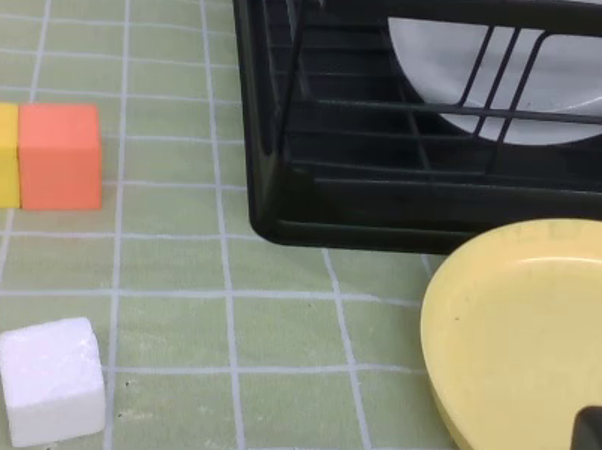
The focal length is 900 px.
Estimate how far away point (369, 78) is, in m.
0.581
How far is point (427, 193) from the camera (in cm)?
46.2
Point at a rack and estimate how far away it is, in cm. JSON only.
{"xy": [358, 163], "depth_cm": 49.5}
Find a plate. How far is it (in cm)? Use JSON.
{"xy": [554, 317], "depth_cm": 45.0}
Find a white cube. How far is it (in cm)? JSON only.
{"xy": [51, 377], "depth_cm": 34.2}
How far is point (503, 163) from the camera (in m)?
0.511
